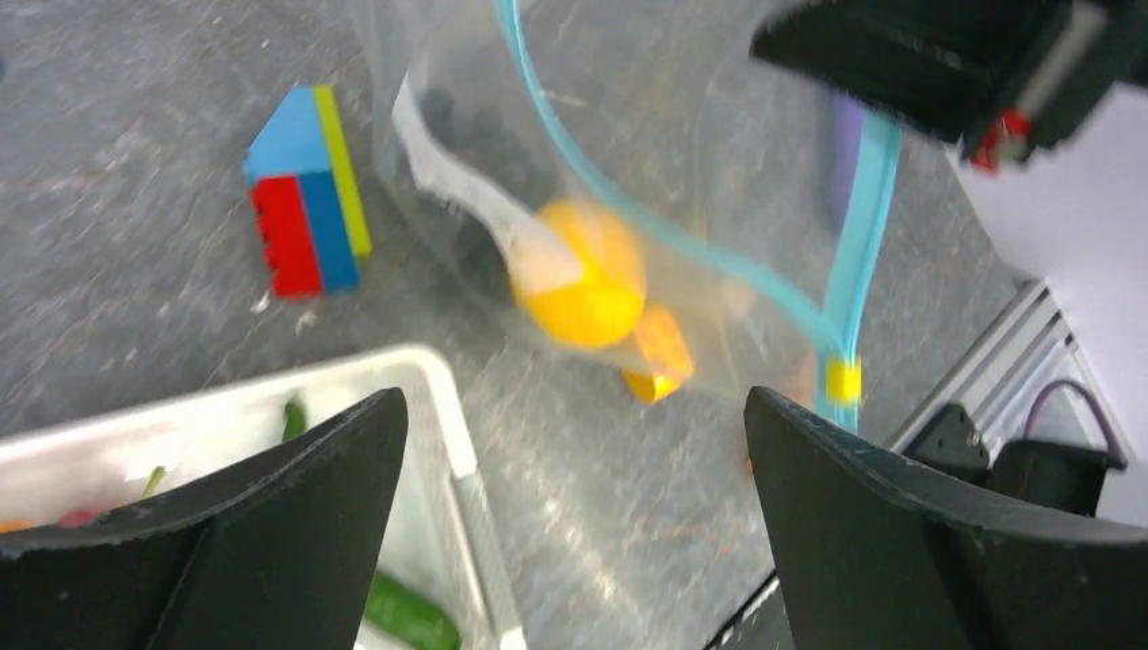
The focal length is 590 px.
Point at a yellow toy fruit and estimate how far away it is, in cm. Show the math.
Position in the image: (588, 312)
Endpoints: (558, 342), (611, 213)
Span in pixels = √((611 − 558)² + (342 − 213)²) = 139 px
Actual span ≈ 6.8 cm
Distance from the camera = focal length × actual span / span in pixels = 590 × 6.8 / 139 = 28.9 cm
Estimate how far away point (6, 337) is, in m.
0.278
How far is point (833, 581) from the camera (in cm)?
9.8
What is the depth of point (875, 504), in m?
0.083
